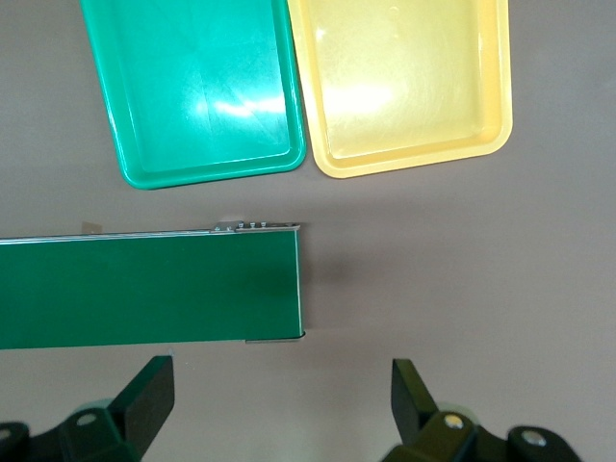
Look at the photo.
Can you see the belt? Yes.
distance from camera to the surface at 331,77? Approximately 19.4 in.
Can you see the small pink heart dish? No.
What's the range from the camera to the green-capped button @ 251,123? I can't see the green-capped button here.
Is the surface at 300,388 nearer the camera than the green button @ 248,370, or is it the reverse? I can't see the green button here.
